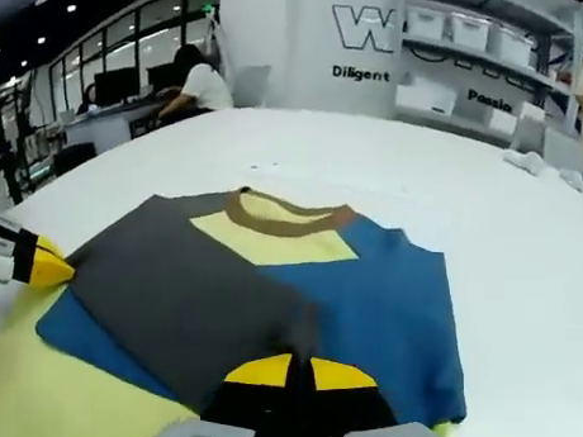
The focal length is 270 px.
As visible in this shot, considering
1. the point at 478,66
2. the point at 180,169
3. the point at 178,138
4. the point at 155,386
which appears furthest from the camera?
the point at 478,66

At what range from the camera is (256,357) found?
0.130 metres

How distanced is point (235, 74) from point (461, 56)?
198.9cm

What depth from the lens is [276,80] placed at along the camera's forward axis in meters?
2.121

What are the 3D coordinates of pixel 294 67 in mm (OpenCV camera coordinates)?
(25, -1455, 2288)

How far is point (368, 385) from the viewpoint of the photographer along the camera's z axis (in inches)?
3.13

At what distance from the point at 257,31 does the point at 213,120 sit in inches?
70.89

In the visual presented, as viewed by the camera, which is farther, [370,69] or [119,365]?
[370,69]

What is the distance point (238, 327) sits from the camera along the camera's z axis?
0.497ft

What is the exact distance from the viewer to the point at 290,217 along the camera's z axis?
262 millimetres

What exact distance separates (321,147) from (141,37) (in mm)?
4316

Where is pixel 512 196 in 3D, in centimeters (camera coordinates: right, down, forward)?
(37.8, -4.4, 34.4)

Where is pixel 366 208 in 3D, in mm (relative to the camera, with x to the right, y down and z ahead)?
(84, -12, 290)

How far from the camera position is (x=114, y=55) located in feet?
10.346

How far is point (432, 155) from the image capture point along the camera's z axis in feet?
1.632

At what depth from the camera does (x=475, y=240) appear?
23.7cm

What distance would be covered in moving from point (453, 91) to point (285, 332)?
2314mm

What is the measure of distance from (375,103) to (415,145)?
6.430 ft

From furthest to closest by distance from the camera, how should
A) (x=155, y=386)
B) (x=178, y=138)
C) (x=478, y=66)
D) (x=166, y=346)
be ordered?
(x=478, y=66) > (x=178, y=138) > (x=166, y=346) > (x=155, y=386)

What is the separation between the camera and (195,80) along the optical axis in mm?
1739

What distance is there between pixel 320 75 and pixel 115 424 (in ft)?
8.677

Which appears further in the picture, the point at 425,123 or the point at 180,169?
the point at 425,123
